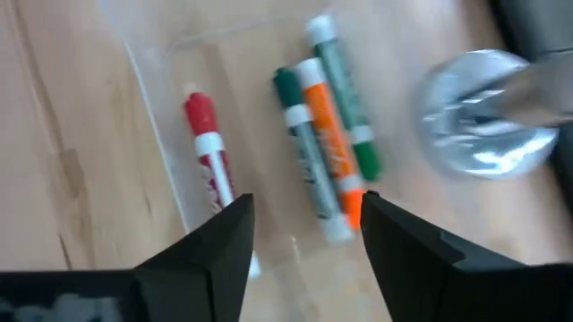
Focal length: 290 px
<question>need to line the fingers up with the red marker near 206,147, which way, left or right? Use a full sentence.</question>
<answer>Compared with the jaws, the red marker near 206,147 is off to the left.</answer>
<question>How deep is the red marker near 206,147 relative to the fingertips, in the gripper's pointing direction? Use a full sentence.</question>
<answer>Along the tool axis, the red marker near 206,147 sits beyond the tool tip by 7.5 cm.</answer>
